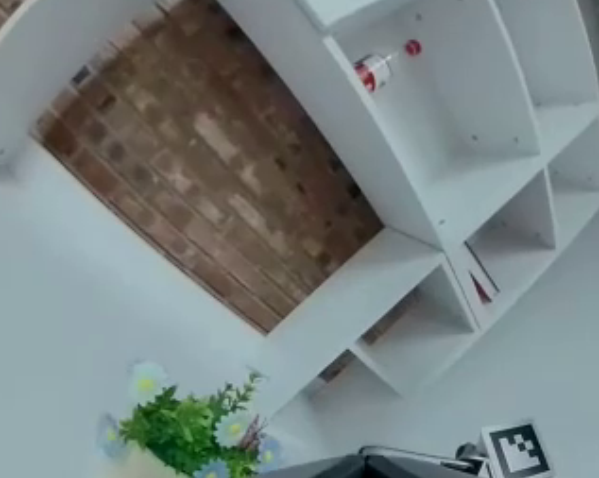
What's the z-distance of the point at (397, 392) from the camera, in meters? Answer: Maybe 0.574 m.
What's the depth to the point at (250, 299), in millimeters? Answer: Approximately 771 mm.
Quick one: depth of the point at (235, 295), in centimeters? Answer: It's roughly 75.8 cm from the lens.
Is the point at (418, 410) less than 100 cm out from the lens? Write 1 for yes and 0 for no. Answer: 1
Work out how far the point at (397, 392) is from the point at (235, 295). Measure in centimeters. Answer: That's roughly 48.7 cm.
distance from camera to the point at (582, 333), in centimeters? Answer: About 59.1 cm from the camera.
